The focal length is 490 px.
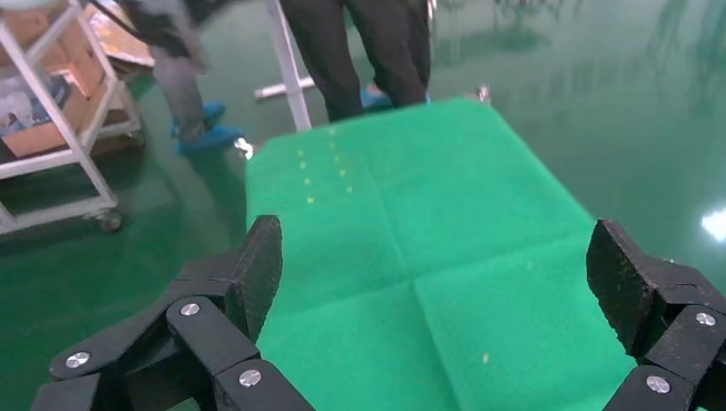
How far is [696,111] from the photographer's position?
5.651ft

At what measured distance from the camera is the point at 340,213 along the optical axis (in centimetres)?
89.9

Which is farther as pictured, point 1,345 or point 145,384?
point 1,345

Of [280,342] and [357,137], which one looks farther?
[357,137]

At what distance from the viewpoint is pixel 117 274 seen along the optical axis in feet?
5.093

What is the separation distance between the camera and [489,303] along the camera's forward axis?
67.9 cm

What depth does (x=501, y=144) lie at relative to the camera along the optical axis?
0.938 m

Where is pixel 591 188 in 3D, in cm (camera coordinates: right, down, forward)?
(76.4, -5.6, 155.5)

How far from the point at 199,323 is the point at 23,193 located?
7.211ft

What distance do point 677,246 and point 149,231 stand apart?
1.647m

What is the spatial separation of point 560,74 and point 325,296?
1.824 metres

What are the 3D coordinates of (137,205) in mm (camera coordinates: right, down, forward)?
(-802, 0, 1814)

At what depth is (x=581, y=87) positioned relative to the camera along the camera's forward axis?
2009 mm

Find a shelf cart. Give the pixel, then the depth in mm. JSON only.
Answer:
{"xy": [33, 121], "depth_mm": 1544}

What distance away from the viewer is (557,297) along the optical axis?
65.8 cm

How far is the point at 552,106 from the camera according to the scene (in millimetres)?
1955

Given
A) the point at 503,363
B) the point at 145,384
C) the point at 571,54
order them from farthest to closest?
the point at 571,54 > the point at 503,363 > the point at 145,384

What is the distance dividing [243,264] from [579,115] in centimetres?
200.2
